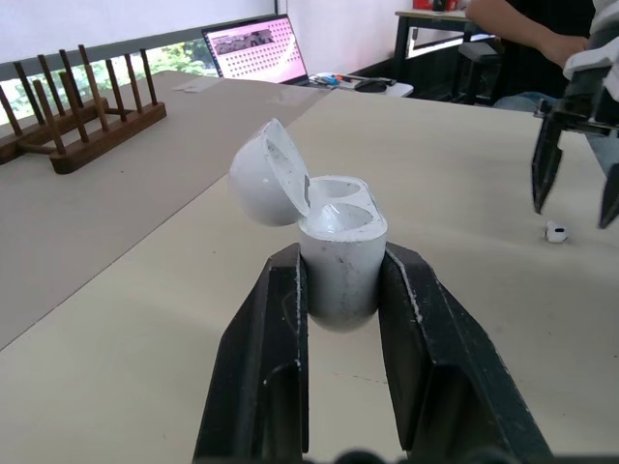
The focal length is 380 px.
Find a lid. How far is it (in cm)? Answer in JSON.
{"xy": [269, 178], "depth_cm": 8.0}
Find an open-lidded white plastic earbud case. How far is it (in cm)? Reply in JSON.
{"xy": [336, 213], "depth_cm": 9.2}
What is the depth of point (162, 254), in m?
0.29
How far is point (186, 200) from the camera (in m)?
0.36
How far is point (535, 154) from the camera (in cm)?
29.5
